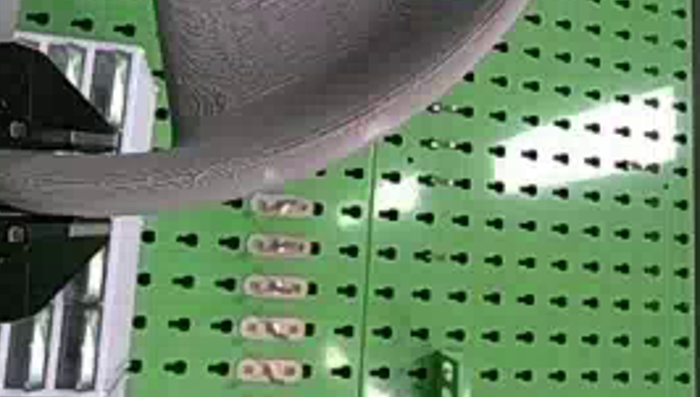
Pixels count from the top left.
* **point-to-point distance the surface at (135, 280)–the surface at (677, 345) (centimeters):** 73.5
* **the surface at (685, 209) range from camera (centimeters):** 83.3
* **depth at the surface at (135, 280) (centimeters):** 64.2
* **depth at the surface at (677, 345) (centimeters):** 81.1
